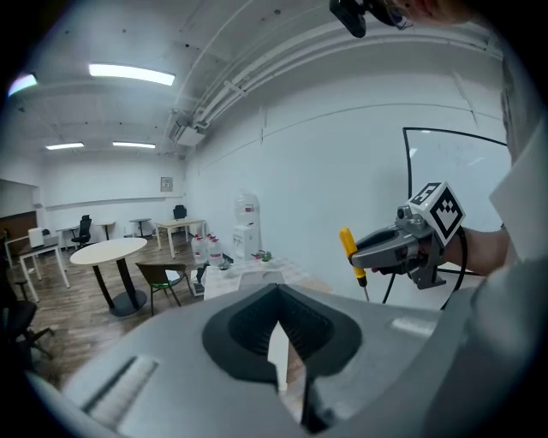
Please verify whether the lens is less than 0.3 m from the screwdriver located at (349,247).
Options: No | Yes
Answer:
Yes
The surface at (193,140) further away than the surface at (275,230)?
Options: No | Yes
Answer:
Yes
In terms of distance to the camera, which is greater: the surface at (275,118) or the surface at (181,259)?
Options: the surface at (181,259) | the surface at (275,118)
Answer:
the surface at (181,259)
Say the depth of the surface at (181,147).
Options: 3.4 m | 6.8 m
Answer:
3.4 m
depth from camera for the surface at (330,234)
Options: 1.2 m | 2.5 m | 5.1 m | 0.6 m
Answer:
1.2 m
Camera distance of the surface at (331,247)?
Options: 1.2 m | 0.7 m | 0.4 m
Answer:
1.2 m
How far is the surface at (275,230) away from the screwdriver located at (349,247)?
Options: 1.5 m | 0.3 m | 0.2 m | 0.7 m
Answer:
1.5 m
